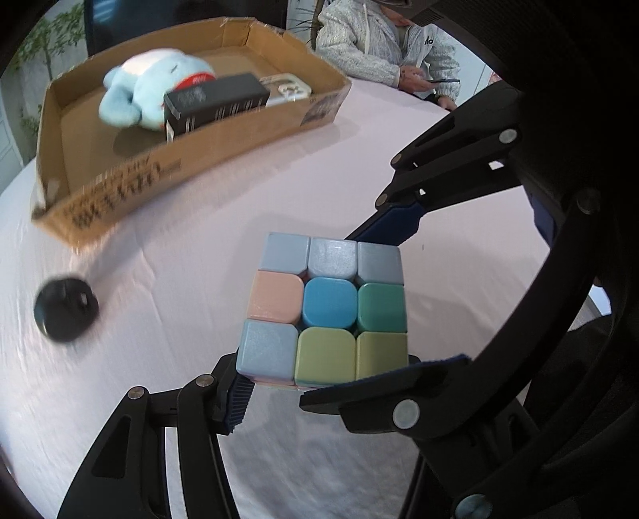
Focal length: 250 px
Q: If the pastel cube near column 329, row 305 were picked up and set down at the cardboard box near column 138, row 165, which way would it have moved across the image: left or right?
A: left
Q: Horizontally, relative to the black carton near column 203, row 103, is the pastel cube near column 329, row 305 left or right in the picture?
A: right
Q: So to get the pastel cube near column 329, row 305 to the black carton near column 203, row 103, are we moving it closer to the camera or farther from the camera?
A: farther
